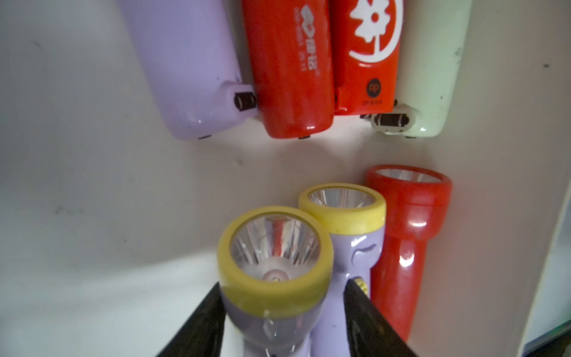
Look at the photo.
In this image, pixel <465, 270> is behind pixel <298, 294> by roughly 0.047 meters.
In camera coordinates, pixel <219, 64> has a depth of 0.072 meters.
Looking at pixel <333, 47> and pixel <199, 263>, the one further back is pixel <199, 263>.
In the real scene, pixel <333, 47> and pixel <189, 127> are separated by 0.073 meters, point to point.
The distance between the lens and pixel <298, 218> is 0.087 meters.
